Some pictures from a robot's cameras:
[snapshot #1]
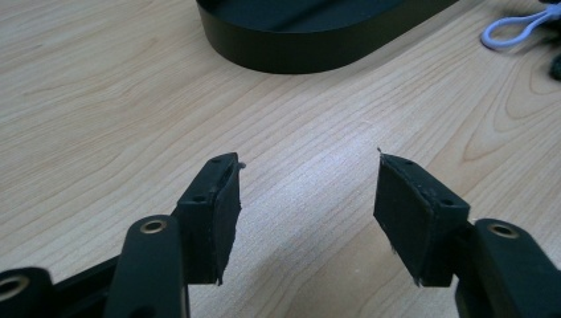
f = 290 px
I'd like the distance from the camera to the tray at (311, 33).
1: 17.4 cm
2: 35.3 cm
1
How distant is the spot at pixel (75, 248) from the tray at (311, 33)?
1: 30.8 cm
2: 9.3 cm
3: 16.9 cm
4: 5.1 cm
3
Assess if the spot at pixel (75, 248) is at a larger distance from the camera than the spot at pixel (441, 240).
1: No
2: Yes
2
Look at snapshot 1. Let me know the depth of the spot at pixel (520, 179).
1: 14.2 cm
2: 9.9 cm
1
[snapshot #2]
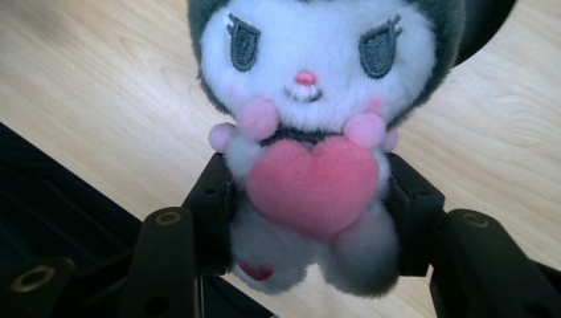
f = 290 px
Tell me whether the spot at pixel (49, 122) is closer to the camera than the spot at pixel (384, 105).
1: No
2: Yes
1
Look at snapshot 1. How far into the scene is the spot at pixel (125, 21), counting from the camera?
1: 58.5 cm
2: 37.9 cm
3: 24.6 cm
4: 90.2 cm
3
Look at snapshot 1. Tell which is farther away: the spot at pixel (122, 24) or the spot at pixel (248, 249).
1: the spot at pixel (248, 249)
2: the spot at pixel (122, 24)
2
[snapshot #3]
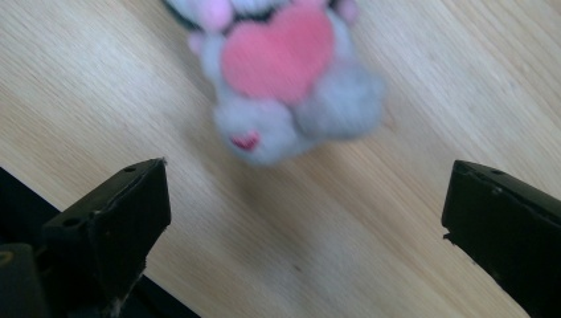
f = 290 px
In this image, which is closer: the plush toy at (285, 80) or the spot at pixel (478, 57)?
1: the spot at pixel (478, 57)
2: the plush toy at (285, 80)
2
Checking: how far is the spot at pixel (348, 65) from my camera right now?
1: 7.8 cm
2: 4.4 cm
1
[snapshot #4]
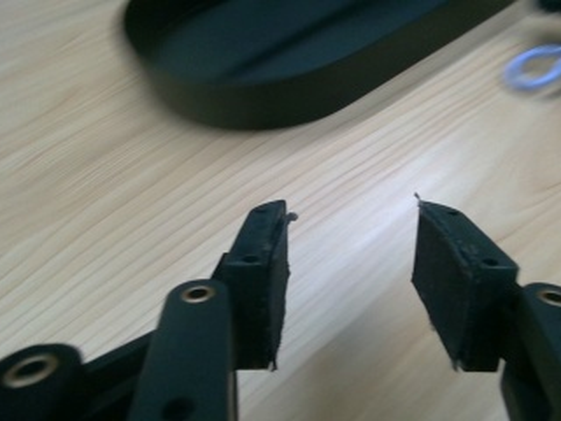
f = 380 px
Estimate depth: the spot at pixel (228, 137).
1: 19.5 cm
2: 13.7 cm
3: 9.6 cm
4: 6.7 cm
1
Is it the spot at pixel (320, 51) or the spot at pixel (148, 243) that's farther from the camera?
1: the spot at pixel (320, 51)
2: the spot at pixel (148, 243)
1
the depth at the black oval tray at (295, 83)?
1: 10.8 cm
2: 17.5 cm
2
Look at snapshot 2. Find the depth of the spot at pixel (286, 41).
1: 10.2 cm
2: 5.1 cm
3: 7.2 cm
3
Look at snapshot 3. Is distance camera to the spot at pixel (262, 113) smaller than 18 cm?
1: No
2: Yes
2
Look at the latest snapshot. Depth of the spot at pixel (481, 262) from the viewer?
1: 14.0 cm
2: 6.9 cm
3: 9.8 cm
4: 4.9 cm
2
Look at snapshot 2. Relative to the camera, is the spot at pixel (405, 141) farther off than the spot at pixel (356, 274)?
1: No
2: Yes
2
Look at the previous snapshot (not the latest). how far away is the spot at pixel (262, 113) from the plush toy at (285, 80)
1.1 cm
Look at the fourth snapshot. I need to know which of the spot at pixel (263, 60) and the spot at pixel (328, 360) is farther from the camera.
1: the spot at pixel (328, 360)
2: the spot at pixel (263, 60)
2
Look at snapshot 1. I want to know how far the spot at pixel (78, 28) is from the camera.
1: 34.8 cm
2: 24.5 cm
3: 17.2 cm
2
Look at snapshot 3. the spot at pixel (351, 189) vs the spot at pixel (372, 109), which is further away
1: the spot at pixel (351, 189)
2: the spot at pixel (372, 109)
1
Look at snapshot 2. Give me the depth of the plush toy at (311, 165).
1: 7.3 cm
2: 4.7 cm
1
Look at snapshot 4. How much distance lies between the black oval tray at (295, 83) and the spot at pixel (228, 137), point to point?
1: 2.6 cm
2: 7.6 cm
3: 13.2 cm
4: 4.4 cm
4
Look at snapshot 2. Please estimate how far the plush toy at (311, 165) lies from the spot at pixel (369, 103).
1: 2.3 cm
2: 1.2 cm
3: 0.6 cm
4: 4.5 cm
1
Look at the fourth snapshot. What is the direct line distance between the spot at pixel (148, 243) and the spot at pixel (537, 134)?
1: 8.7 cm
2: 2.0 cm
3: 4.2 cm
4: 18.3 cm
4
